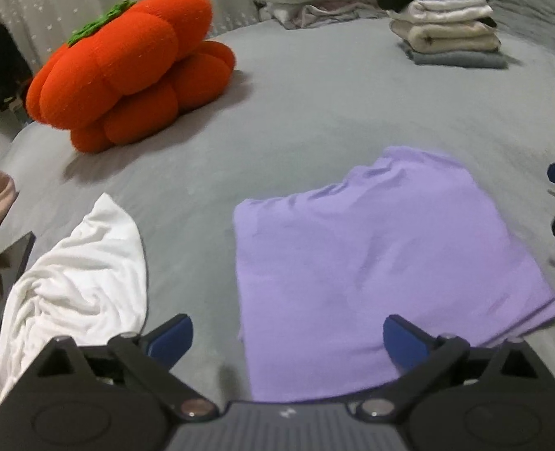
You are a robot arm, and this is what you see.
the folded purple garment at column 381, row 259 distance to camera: 17.8 cm
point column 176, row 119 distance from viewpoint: 47.1 cm
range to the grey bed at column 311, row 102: 39.6 cm
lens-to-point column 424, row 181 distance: 22.0 cm
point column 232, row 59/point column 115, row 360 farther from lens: point column 232, row 59
